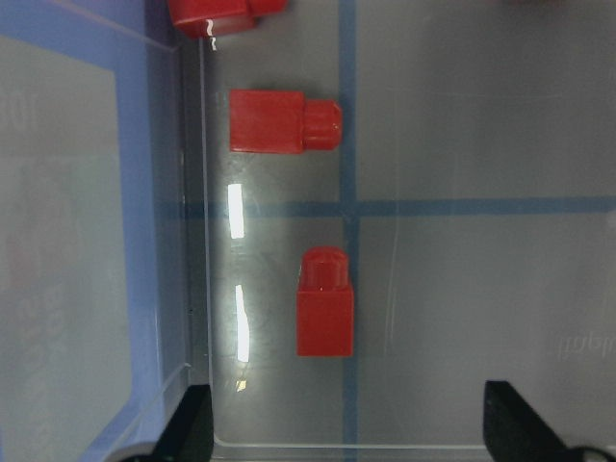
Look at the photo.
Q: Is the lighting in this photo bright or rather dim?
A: The lighting is rather dim, with a few bright reflections.
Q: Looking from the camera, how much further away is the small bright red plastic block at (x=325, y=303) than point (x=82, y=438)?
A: About 65 millimeters
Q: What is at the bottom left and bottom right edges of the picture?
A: Dark gripper fingertips
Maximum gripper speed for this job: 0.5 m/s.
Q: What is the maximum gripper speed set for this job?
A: The maximum gripper speed is 0.5 m/s.
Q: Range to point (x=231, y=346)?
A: About 285 millimeters
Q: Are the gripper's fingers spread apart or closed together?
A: The gripper's fingers are spread apart.
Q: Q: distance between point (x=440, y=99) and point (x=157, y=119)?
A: About 158 millimeters
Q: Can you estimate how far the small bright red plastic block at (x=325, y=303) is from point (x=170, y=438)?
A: About 136 millimeters
